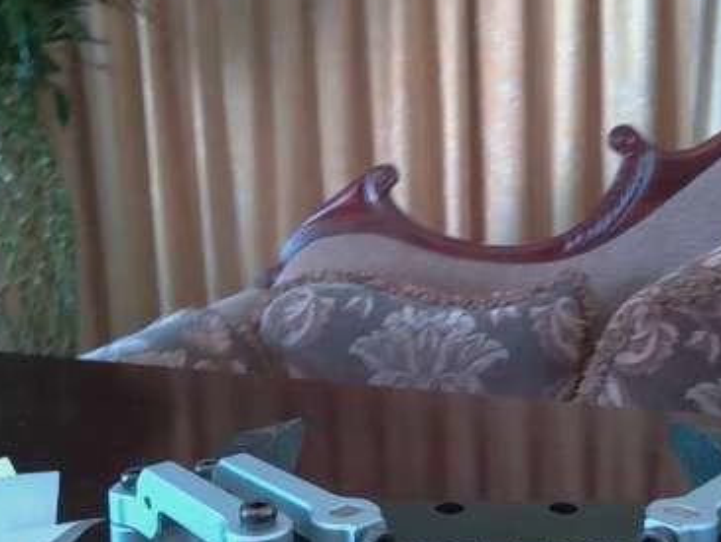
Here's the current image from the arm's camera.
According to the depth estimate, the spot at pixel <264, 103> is 252 cm from the camera.
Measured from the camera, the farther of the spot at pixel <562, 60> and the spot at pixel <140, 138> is the spot at pixel <140, 138>.
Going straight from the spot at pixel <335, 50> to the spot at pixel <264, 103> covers 30 cm.
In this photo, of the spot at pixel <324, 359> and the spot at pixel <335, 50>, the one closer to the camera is the spot at pixel <324, 359>.
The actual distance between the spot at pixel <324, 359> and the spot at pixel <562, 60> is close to 112 cm.
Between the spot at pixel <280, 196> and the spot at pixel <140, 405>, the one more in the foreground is the spot at pixel <140, 405>.
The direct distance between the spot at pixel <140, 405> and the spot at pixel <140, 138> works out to 228 cm.
